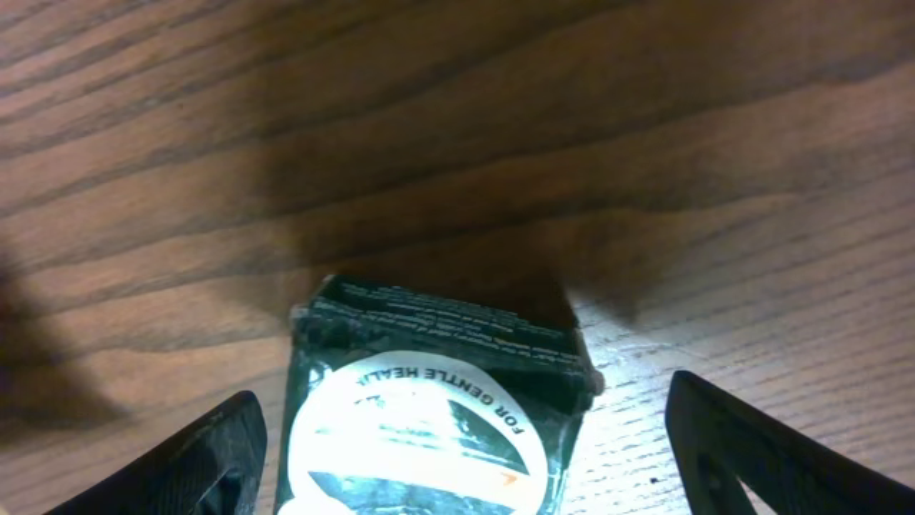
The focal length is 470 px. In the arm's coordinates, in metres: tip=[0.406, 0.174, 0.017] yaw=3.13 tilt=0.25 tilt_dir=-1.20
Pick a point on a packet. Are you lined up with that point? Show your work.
Packet: pixel (439, 388)
Where the gripper would land: (452, 426)
Offset right in the image ~ -0.002 m
Offset up in the image ~ 0.010 m
Image right, in the arm's axes = (cos(yaw), sin(yaw)) = (cos(3.13), sin(3.13)) = (-1.000, 0.012)
Image up, in the arm's axes = (-sin(yaw), cos(yaw)) = (-0.012, -1.000)
Move = offset right * image right + offset up * image up = -0.002 * (-1.000, 0.012) + 0.010 * (-0.012, -1.000) = (0.002, -0.010) m
Target = tip + move = (0.406, 0.174) + (0.002, -0.010) = (0.408, 0.164) m
Length of the move = sqrt(0.002**2 + (-0.010)**2) = 0.010 m
Lined up (within 0.02 m)? 0.010 < 0.02, so yes
